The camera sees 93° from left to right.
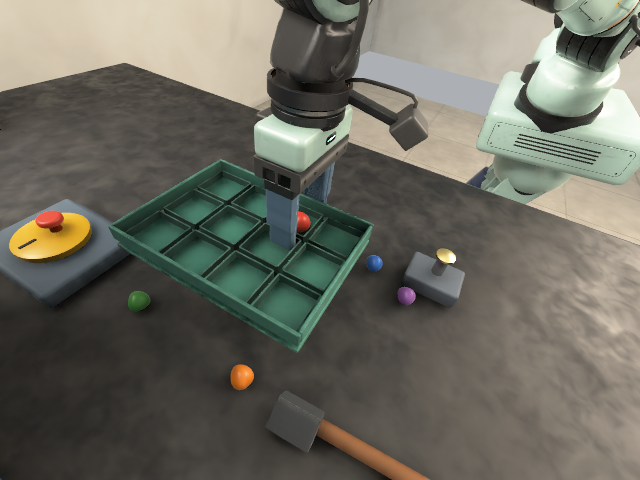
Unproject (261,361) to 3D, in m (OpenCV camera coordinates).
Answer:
(-0.066, 0.138, 0.349)

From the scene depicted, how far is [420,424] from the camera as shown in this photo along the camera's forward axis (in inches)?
12.58

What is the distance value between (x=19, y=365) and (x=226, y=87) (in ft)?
7.82

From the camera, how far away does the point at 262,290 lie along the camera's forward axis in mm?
290

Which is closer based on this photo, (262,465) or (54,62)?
(262,465)

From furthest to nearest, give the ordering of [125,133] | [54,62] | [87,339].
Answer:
[54,62]
[125,133]
[87,339]

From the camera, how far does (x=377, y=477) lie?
0.28 m

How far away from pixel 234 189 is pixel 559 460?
1.521 ft

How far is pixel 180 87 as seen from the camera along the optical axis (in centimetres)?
86.8

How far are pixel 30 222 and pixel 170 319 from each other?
0.24 meters

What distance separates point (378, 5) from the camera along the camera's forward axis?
3999 mm

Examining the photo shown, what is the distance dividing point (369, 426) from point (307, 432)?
0.07 meters

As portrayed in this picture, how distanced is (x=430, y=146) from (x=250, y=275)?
98.49 inches

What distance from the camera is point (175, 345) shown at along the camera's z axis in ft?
1.15

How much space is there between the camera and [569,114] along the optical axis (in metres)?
0.60

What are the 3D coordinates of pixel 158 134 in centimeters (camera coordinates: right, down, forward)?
(-35.6, -23.2, 67.6)

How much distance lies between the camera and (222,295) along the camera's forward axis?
26.2 centimetres

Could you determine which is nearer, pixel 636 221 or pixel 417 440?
pixel 417 440

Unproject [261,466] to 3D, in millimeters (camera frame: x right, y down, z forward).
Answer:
(-54, 208, 282)

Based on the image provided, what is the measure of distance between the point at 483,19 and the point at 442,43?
482 millimetres

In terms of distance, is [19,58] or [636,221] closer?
[19,58]

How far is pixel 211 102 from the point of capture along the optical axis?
819mm

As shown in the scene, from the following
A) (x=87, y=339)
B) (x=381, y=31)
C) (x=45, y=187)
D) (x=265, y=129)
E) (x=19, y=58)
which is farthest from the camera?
(x=381, y=31)
